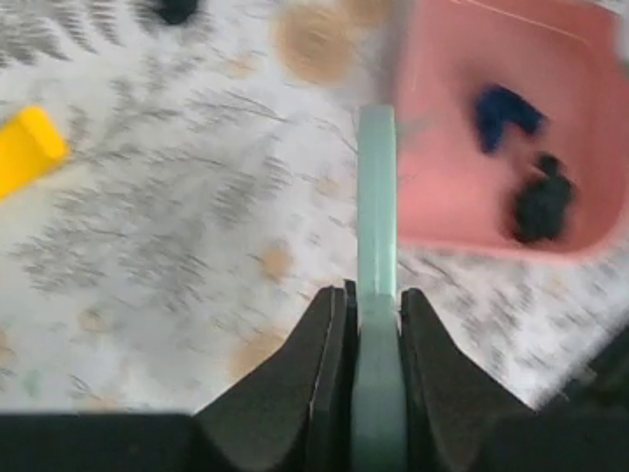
pixel column 519, row 97 depth estimate	15.7 inches
real distance pixel column 183, row 441 to pixel column 582, row 243	14.7 inches
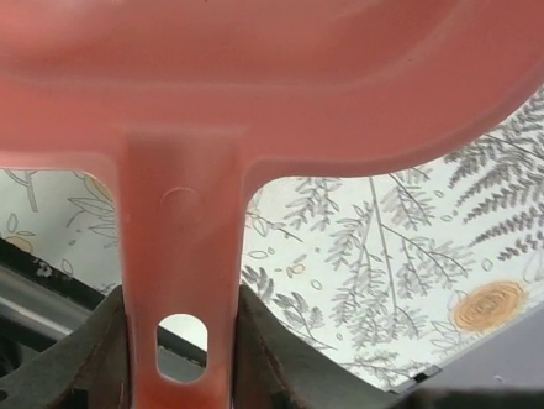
pixel column 94, row 208 depth estimate	8.5 inches
real distance pixel column 14, row 407 to pixel column 465, row 278	10.7 inches
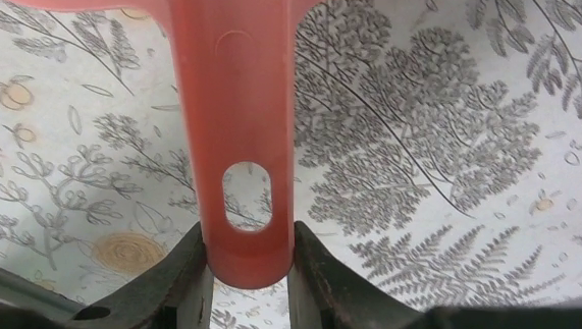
pixel column 427, row 97 depth estimate	7.0 inches
real distance pixel column 105, row 235 to pixel column 515, row 98	7.8 inches
